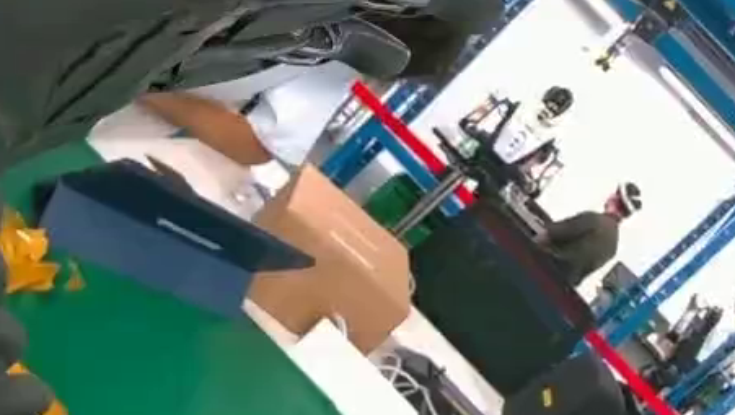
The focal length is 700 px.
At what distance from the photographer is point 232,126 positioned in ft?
4.02

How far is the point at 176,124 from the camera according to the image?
1.24 meters

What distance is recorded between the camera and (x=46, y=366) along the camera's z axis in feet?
1.93

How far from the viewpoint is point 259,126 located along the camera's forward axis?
3.912 ft
